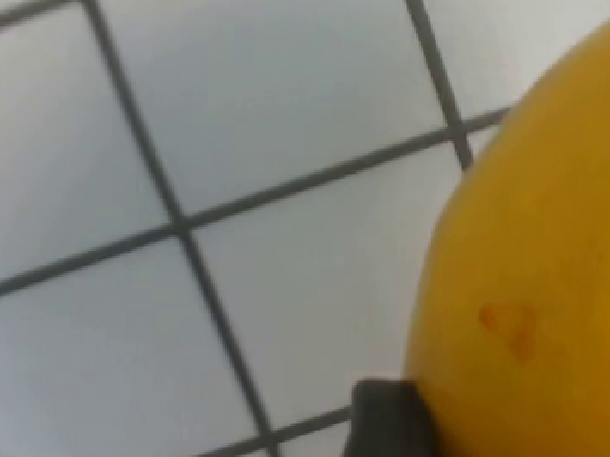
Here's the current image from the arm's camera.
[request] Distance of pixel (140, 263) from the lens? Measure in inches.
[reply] 7.1
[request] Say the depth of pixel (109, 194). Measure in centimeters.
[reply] 17.8
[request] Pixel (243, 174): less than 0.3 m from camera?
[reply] yes
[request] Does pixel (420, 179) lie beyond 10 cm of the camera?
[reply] yes
